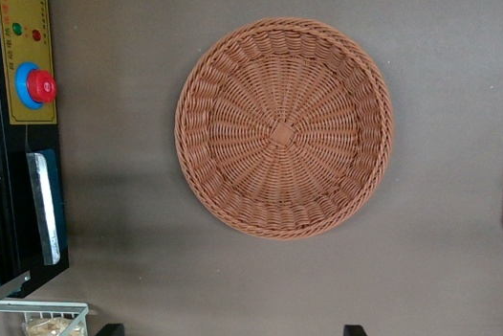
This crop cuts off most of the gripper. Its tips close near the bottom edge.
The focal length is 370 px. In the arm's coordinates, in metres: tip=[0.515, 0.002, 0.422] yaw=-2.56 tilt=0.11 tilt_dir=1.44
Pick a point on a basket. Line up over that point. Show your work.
Basket: pixel (282, 126)
Spot straight below the gripper: (274, 179)
Offset right in the image ≈ 0.012 m
Offset up in the image ≈ 0.077 m
Image right, in the arm's axes = (cos(yaw), sin(yaw)) = (cos(-2.56), sin(-2.56)) = (-0.836, -0.549)
Image up, in the arm's axes = (-sin(yaw), cos(yaw)) = (0.549, -0.836)
Move = offset right · image right + offset up · image up = 0.012 · (-0.836, -0.549) + 0.077 · (0.549, -0.836) = (0.032, -0.071) m
Target = tip + move = (0.515, 0.002) + (0.032, -0.071) = (0.547, -0.069) m
Length of the move = √(0.032² + (-0.071)²) = 0.078 m
Already lined up (within 0.02 m)? 0.078 ≥ 0.02, so no
